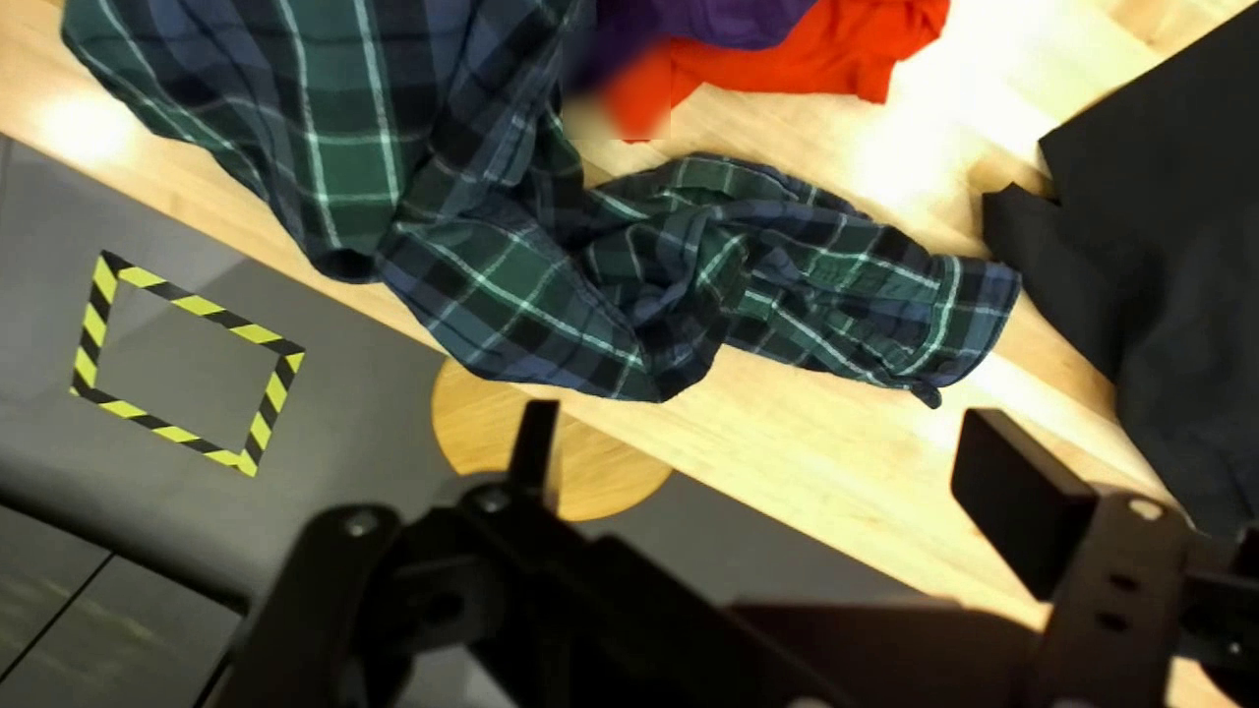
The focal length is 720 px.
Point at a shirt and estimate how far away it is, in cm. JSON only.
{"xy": [854, 35], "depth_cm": 38.2}
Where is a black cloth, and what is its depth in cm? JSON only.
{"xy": [1134, 254], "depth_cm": 42.1}
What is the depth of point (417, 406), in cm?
166.4
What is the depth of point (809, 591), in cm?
207.1
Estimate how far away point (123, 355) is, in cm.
163.7
